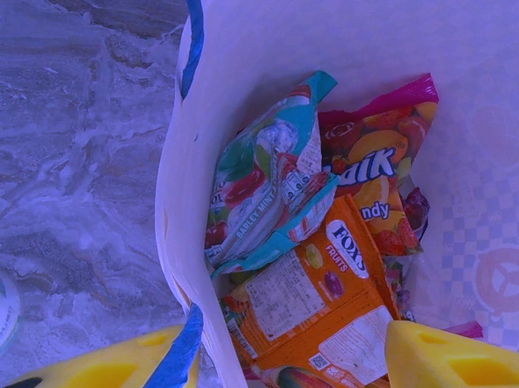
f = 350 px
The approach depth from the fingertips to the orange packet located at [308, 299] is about 0.123 meters.
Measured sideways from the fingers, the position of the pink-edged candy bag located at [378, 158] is 0.064 meters to the right.
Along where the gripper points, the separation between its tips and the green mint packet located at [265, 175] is 0.157 meters.
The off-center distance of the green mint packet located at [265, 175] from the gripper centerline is 0.017 meters to the left.
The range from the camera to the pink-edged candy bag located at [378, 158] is 0.251 meters.
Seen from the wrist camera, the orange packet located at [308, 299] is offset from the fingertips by 0.013 meters to the right.
